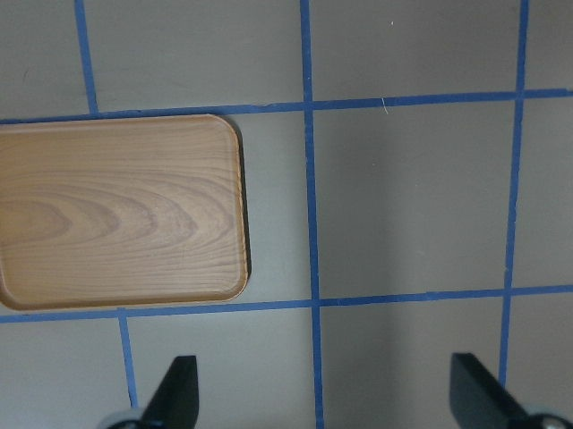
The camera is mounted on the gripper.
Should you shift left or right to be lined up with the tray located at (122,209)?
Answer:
Left
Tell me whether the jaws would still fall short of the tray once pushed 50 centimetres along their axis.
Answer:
No
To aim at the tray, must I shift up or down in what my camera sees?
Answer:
Up
